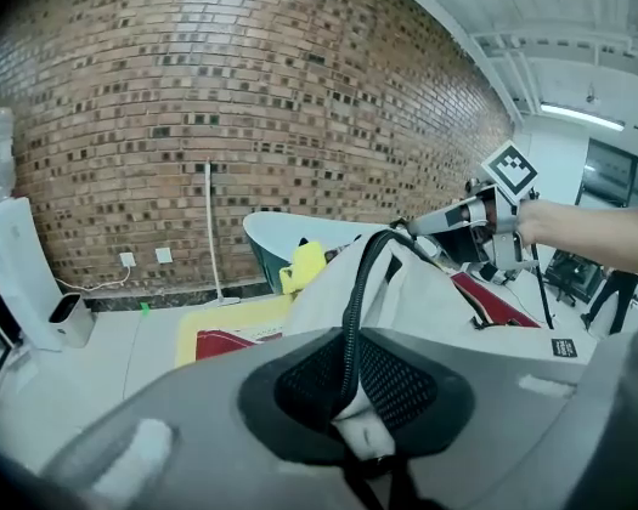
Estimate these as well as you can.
Let me know the depth of point [210, 301].
Answer: about 113.5 cm
How far is point [376, 160] from where the picture was taken?
Answer: about 115.9 cm
How far back from the lens is point [193, 199]?
Answer: about 87.4 cm
hey which is further back, point [186, 251] or point [385, 165]
Answer: point [385, 165]
how far is it point [397, 170] to point [385, 165]
Answer: about 14.0 cm
